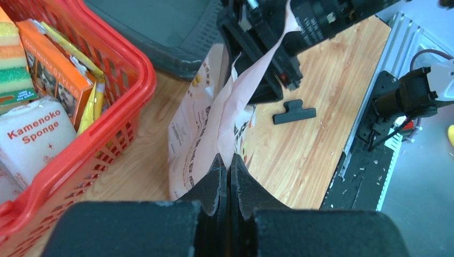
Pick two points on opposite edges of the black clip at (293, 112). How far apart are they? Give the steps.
True size ≈ 4.2 cm
Edges: (291, 100), (295, 120)
Apparent size = sqrt((295 - 291)^2 + (120 - 100)^2) = 20 px
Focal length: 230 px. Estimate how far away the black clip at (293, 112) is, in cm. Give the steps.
Depth = focal length * true size / apparent size = 230 * 4.2 / 20 = 48.3 cm
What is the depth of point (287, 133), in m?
0.48
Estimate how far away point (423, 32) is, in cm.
65.1
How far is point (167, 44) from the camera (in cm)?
44.5
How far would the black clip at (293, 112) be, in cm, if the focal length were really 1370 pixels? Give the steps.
Depth = focal length * true size / apparent size = 1370 * 4.2 / 20 = 287.7 cm
